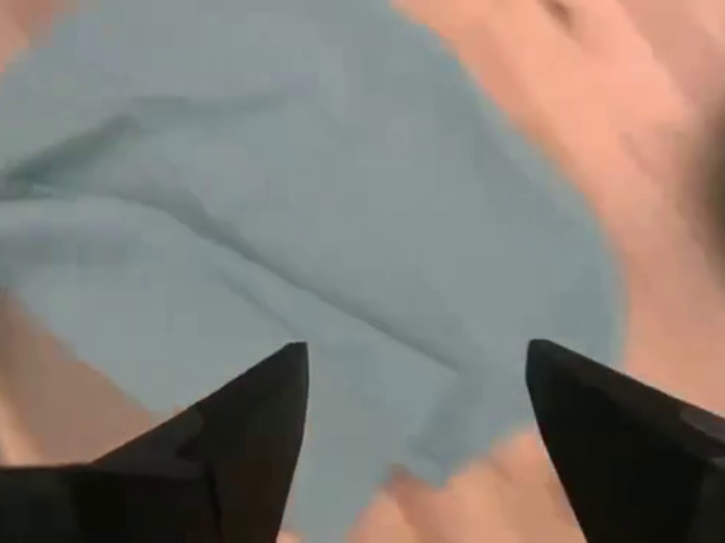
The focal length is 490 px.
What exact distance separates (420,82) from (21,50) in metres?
0.30

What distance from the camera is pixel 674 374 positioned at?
1.044 ft

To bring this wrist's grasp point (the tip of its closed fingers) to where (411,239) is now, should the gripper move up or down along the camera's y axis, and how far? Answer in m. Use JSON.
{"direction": "up", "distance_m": 0.041}

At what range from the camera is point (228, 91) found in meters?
0.36

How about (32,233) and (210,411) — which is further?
(32,233)

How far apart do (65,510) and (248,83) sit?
36.4cm

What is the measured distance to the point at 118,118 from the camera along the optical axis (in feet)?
1.18

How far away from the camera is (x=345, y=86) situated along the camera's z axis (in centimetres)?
35.4

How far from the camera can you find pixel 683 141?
0.34 meters

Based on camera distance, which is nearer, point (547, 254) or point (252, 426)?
point (252, 426)

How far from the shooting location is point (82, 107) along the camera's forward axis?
36.1 cm

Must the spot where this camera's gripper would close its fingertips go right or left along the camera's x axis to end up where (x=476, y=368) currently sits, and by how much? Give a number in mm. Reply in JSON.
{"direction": "right", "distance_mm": 64}

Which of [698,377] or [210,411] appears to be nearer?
[210,411]

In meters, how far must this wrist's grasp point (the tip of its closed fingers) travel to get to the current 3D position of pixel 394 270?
0.23

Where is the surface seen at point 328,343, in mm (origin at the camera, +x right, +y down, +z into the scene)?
(-23, 49, 333)

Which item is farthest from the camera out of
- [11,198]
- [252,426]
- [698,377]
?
[11,198]

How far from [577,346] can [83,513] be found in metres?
0.33

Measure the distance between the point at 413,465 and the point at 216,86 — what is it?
0.30 metres

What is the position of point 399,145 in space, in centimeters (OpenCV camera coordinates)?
(2.6, -8.9, 34.6)

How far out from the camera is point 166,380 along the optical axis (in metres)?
0.33

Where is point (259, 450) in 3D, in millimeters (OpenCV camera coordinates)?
(-15, 26, 72)

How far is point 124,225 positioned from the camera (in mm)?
348

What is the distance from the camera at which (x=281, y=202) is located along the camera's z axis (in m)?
0.35

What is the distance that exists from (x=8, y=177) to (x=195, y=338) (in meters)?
0.19

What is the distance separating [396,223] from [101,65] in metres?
0.25

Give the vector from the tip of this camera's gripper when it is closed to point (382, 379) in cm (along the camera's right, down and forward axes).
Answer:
(0.2, 5.3, 21.9)

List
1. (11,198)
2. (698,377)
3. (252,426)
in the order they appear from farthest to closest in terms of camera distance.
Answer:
(11,198)
(698,377)
(252,426)
